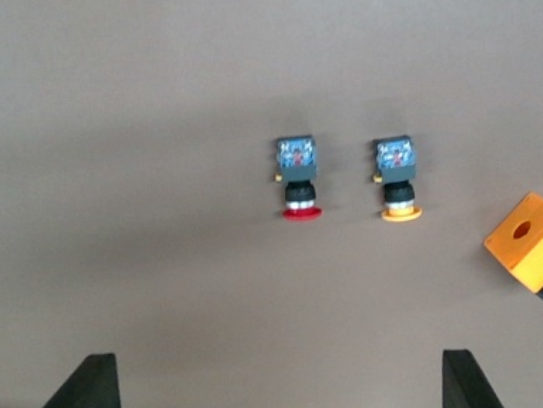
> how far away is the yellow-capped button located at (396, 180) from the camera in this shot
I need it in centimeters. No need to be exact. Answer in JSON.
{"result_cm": 51}
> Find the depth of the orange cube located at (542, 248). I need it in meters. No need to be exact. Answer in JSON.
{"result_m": 0.47}
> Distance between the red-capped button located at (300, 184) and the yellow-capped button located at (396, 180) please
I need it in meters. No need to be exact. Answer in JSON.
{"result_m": 0.09}
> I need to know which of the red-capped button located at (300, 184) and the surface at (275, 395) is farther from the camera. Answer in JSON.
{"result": "surface at (275, 395)"}
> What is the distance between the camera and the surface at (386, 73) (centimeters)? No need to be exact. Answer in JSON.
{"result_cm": 51}
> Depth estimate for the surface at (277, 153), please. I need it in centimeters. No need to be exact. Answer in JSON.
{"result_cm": 52}
